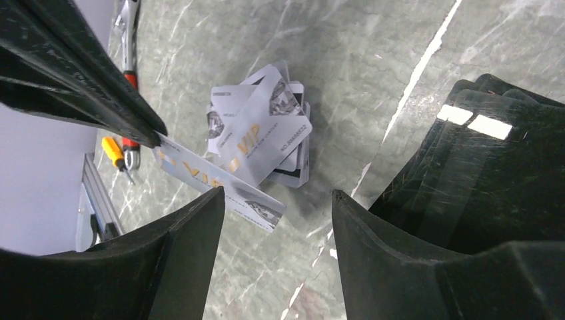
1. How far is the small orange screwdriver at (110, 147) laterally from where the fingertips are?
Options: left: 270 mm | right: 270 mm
left: 270 mm
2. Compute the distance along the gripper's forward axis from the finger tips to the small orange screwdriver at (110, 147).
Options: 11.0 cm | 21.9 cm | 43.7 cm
21.9 cm
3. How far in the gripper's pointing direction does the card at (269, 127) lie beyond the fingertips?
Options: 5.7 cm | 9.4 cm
5.7 cm
